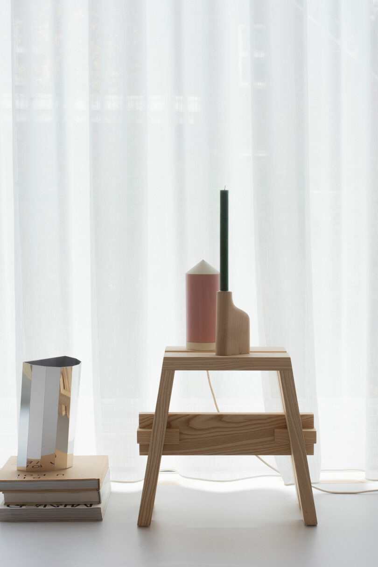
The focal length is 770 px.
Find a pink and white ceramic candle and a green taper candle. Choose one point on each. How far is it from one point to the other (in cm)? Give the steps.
Pink and white ceramic candle: pixel (201, 306), depth ≈ 193.4 cm
Green taper candle: pixel (224, 240), depth ≈ 188.1 cm
Gap across the image ≈ 17.1 cm
Depth gap = 193.4 - 188.1 = 5.3 cm
Total distance = √(gap across the image² + depth gap²) = √(17.1² + 5.3²) = 17.9 cm
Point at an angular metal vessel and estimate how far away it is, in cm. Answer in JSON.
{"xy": [47, 414], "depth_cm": 195.6}
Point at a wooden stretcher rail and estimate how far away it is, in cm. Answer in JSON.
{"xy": [225, 434], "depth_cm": 192.1}
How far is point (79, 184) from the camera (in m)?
2.17
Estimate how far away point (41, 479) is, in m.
1.92
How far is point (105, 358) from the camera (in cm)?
213.7
